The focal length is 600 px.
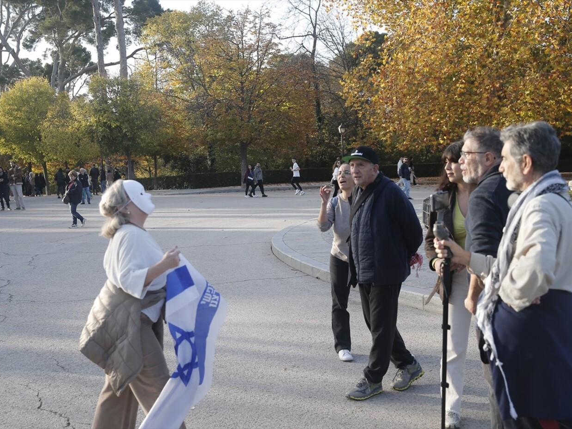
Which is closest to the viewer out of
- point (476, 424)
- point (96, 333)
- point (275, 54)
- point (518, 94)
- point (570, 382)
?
point (570, 382)

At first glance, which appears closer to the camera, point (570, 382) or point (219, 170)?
point (570, 382)

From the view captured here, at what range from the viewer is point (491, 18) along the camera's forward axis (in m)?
17.4

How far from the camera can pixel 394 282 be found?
14.3 ft

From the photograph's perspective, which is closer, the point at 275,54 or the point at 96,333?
the point at 96,333

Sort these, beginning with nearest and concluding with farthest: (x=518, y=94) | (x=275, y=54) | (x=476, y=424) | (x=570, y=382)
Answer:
(x=570, y=382), (x=476, y=424), (x=518, y=94), (x=275, y=54)

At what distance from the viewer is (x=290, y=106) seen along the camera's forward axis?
38593 millimetres

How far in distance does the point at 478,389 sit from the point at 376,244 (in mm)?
1384

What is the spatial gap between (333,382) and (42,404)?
7.28 ft

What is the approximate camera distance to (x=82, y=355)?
5.57 m

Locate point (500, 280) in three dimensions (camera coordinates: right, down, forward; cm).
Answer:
(91, 28, 255)

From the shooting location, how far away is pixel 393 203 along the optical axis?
4403 mm

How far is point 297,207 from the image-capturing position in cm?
2151

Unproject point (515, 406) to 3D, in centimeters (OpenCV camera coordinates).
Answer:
(96, 81, 252)

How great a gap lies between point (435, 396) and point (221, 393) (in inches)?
64.0

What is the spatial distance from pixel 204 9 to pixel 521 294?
55607mm

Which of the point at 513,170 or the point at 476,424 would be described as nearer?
the point at 513,170

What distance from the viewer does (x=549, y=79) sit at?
17.1m

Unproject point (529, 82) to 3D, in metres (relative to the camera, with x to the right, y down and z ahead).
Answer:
(6.83, -3.70, 16.82)

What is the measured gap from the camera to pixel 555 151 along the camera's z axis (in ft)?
8.23

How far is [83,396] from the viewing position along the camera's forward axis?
463 centimetres

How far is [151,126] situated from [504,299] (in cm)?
3613

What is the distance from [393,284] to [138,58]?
54700 millimetres
